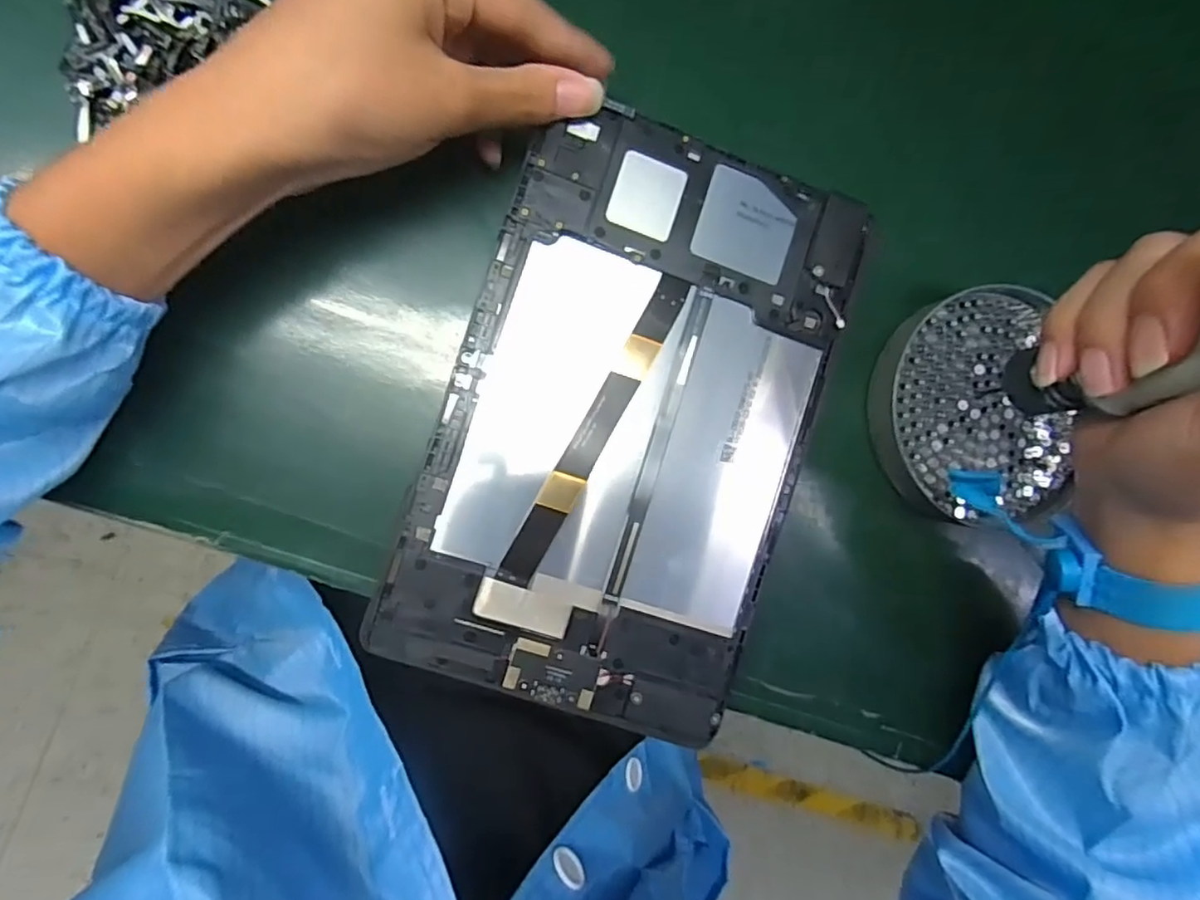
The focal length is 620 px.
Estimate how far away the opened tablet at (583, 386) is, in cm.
25.7
